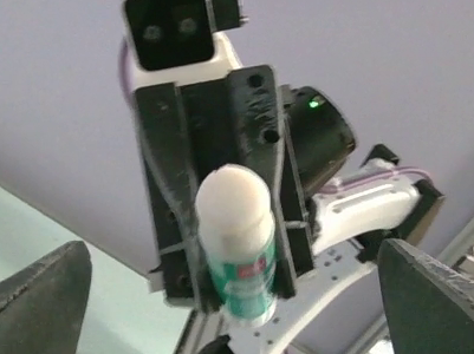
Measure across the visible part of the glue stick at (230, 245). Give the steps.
Real size ~ 1.8 cm
Opposite edges: (204, 249), (273, 241)
Size in the image = sqrt((273 - 204)**2 + (249 - 241)**2) = 69 px
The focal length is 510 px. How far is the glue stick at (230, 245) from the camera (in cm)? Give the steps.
Depth = focal length * real size / size in the image = 510 * 1.8 / 69 = 13.3 cm
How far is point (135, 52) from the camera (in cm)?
25.8
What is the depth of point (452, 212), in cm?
86.5
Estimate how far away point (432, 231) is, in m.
0.880
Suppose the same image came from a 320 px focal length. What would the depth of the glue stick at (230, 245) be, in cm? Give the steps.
Depth = focal length * real size / size in the image = 320 * 1.8 / 69 = 8.3 cm
